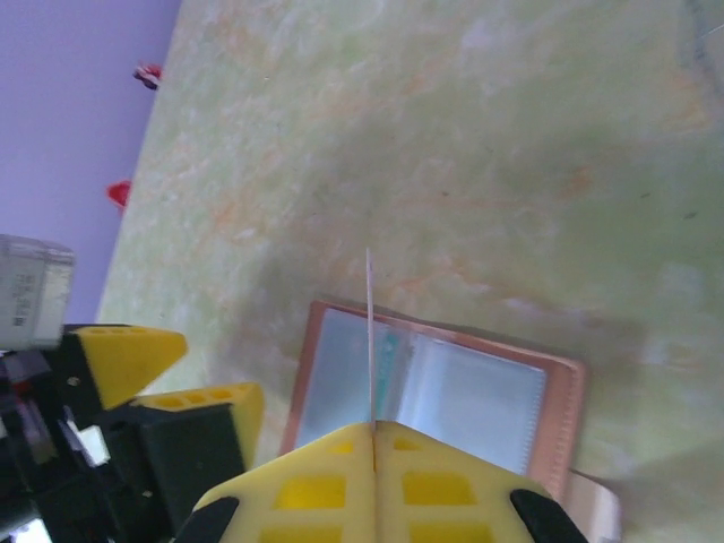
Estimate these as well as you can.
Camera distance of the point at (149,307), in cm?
45.1 centimeters

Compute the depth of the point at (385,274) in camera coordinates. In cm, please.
24.7 centimeters

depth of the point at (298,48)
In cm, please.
35.7 centimeters

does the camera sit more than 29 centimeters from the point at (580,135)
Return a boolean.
false

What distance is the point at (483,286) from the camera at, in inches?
8.1 inches

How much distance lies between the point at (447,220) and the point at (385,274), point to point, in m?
0.047 meters

